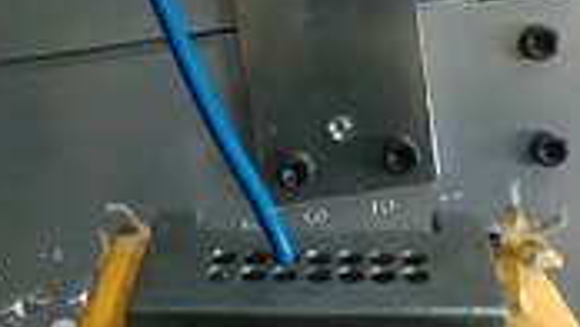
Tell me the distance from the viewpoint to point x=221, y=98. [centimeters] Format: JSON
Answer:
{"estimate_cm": 29.2}
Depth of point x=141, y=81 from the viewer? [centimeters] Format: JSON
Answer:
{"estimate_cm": 29.2}
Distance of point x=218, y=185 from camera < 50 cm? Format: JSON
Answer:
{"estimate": true}
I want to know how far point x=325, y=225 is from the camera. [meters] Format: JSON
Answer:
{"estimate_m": 0.297}
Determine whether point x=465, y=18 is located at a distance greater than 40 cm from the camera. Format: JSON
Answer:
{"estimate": false}
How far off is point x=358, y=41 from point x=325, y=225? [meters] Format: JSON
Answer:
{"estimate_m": 0.055}
